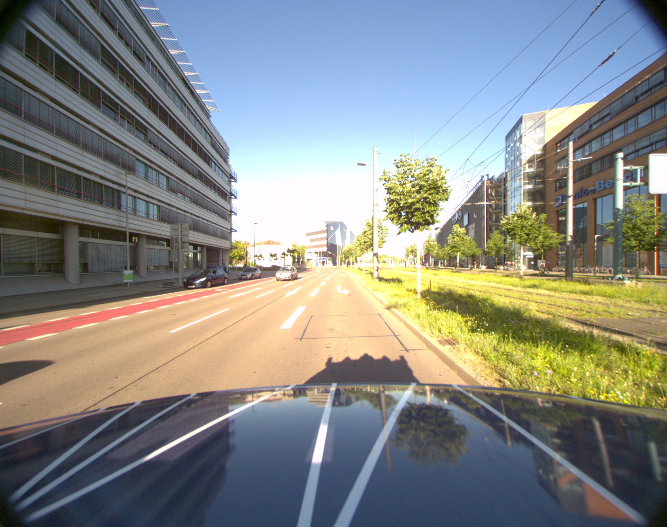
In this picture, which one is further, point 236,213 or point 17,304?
point 236,213

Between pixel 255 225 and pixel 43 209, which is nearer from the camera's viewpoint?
pixel 43 209

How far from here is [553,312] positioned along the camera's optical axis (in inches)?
325

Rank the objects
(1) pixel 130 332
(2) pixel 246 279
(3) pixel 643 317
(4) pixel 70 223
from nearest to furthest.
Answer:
(1) pixel 130 332 → (3) pixel 643 317 → (4) pixel 70 223 → (2) pixel 246 279

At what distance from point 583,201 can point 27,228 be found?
192 ft

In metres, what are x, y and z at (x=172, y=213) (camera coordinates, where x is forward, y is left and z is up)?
(24.24, 16.77, 5.48)

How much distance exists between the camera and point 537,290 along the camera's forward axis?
14397 millimetres

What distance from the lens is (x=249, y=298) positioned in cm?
1219

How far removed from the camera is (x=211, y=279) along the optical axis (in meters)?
18.2

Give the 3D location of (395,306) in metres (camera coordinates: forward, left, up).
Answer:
(7.20, -1.87, -1.24)

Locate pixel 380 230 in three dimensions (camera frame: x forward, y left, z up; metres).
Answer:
(20.22, -3.91, 3.07)

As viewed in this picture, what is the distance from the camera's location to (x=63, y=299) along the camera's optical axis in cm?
1256

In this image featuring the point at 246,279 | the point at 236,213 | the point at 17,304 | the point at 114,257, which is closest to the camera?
the point at 17,304

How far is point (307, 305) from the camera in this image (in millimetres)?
9659

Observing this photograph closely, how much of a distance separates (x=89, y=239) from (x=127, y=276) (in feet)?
10.9

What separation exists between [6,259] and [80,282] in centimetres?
347

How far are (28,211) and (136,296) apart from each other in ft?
20.7

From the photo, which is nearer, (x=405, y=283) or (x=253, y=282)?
(x=405, y=283)

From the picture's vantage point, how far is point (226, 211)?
39.3 metres

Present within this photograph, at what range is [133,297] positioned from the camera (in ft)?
46.5

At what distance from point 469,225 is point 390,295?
77271 millimetres

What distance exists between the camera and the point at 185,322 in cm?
733

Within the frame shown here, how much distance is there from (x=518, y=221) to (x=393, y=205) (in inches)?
655
